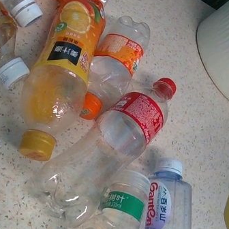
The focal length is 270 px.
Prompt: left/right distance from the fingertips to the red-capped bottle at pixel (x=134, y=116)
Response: Right: 43 millimeters

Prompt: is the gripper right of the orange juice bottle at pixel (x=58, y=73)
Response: Yes

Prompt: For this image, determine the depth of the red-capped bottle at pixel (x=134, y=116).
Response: About 284 millimeters

